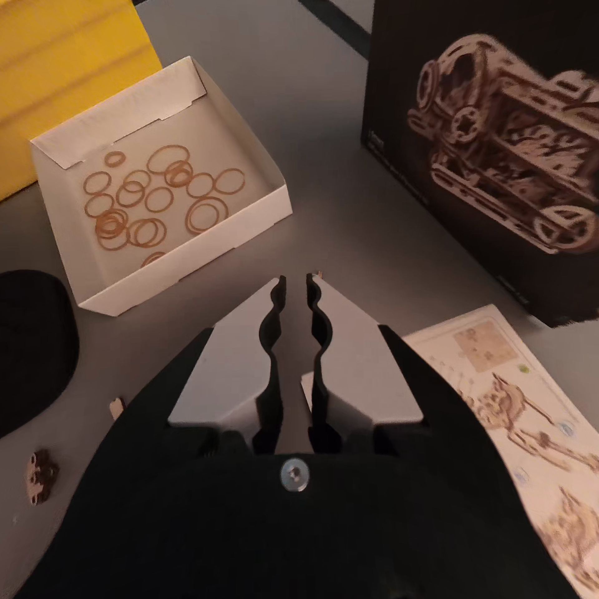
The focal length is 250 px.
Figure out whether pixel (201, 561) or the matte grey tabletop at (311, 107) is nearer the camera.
Pixel (201, 561)

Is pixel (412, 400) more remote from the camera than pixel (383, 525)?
Yep

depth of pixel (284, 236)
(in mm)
207mm

